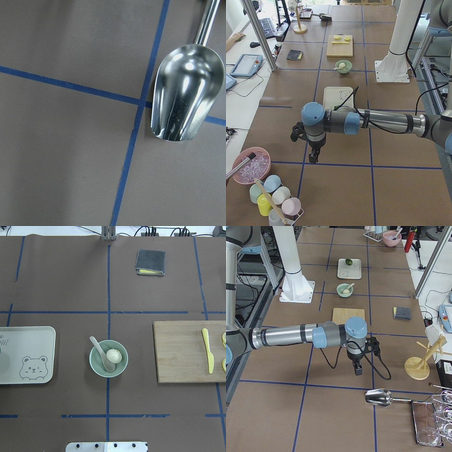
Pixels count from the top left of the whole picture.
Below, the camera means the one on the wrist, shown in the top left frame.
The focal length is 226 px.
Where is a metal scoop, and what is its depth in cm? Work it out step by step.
Pixel: (185, 92)
Opposite edges: (164, 57), (222, 84)
Size in the image = sqrt((222 - 164)**2 + (84 - 57)**2) = 64 px
Physical size ~ 9.3 cm
Depth = focal length * physical size / size in the image = 226 * 9.3 / 64 = 32.8 cm
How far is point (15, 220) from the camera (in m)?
0.36
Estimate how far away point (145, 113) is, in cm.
36.6
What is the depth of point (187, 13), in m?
0.37
